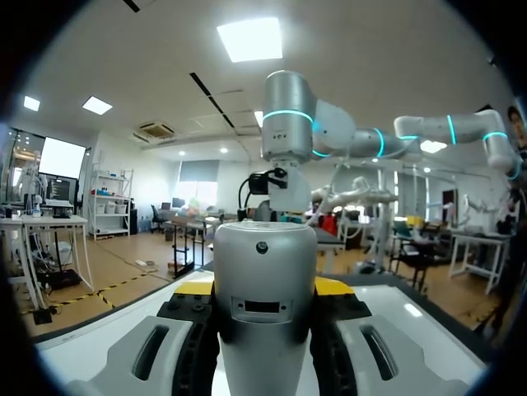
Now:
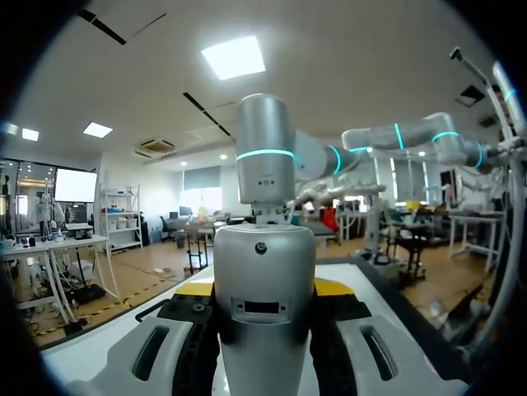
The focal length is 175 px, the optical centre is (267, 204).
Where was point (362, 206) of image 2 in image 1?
[363, 217]
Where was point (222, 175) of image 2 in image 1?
[220, 169]
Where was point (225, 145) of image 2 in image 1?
[227, 138]
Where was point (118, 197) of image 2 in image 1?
[110, 180]
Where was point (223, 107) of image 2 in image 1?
[230, 94]
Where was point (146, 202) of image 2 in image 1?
[138, 189]
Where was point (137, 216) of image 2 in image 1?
[128, 202]
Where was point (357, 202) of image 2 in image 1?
[357, 213]
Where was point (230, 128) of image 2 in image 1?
[234, 119]
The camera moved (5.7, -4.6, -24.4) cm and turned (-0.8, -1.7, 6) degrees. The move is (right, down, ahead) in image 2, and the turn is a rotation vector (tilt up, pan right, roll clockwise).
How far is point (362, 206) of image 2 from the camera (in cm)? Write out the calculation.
Match in image 1: (363, 217)
Lens distortion: too large to triangulate
Estimated depth ≈ 464.8 cm
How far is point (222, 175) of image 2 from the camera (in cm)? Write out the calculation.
Match in image 1: (220, 169)
Lens distortion: small
With the camera's turn undone = (220, 169) rotated by (0.8, 1.7, -6) degrees = (222, 172)
Shift in y = 172 − 175 = -3 px, too small to triangulate
Estimated depth ≈ 514.0 cm
